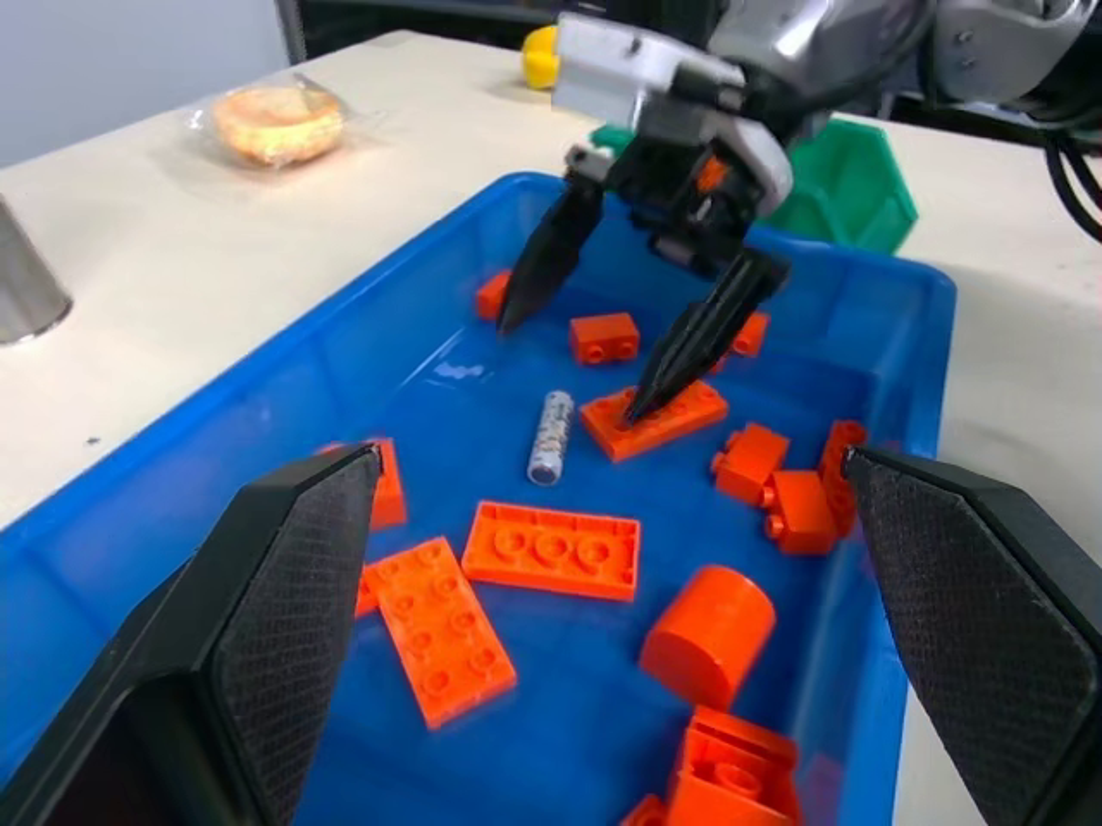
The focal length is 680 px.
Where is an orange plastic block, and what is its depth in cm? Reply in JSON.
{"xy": [457, 663], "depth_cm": 21.2}
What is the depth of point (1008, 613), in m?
0.066
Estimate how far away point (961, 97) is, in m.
0.265
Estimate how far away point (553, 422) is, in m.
0.286
